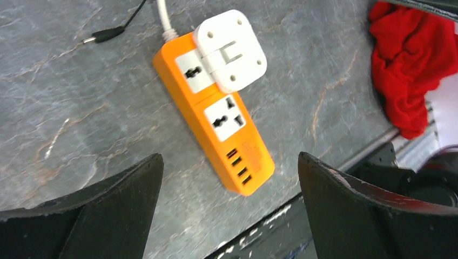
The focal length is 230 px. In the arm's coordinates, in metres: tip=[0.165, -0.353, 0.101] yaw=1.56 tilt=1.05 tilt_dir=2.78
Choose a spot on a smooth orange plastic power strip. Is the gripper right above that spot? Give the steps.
Smooth orange plastic power strip: at (243, 176)
Where the gripper would land: (182, 155)
Gap right in the picture ~ 0.050 m
Gap up in the picture ~ -0.021 m
Picture right, in the arm's axes = (cos(yaw), sin(yaw)) = (cos(1.56), sin(1.56)) = (0.011, 1.000)
Picture up, in the arm's axes = (-sin(yaw), cos(yaw)) = (-1.000, 0.011)
Move = gap right * picture right + gap up * picture up = 0.050 * (0.011, 1.000) + (-0.021) * (-1.000, 0.011) = (0.022, 0.050) m
Goal = tip + move = (0.165, -0.353) + (0.022, 0.050) = (0.187, -0.303) m
Length of the move = sqrt(0.022**2 + 0.050**2) = 0.055 m
Lined up (within 0.02 m)? 0.055 >= 0.02, so no
